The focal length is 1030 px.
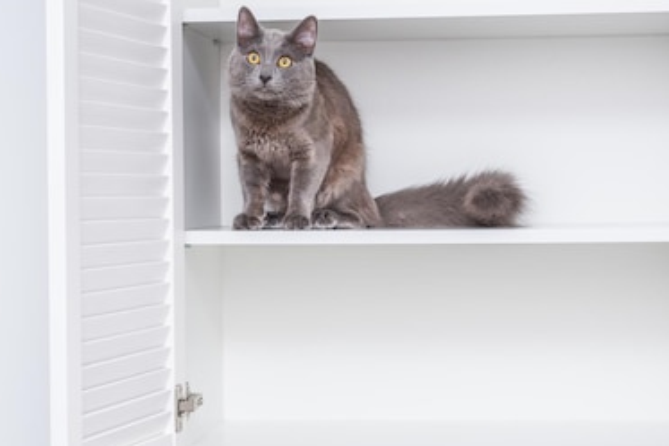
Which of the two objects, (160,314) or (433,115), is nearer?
(160,314)

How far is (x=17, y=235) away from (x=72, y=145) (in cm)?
37

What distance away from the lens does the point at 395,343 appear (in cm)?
184

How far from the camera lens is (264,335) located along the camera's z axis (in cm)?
186

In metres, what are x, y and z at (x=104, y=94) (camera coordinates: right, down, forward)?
(-0.30, -0.17, 1.35)

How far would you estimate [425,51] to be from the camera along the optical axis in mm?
1826

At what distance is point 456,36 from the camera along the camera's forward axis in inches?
70.5

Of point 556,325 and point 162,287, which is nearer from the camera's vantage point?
point 162,287

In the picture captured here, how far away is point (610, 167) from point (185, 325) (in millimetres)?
780

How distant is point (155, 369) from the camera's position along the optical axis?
150 centimetres

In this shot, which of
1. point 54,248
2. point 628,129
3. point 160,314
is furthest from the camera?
point 628,129

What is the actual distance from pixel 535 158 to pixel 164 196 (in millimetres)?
675

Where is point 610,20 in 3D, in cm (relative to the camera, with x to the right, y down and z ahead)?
(43, -32, 159)

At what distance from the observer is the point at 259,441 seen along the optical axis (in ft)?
5.45

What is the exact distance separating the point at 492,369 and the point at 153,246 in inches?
26.5

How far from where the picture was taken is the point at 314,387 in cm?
185

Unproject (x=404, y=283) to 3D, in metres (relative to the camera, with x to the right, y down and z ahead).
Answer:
(0.12, 0.11, 1.84)

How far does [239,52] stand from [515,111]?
1.73 ft

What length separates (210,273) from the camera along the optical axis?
1781mm

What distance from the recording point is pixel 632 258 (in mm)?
1786

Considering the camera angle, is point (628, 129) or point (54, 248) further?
point (628, 129)

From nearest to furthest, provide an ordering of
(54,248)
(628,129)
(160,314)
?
(54,248), (160,314), (628,129)

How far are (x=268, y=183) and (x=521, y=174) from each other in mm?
458
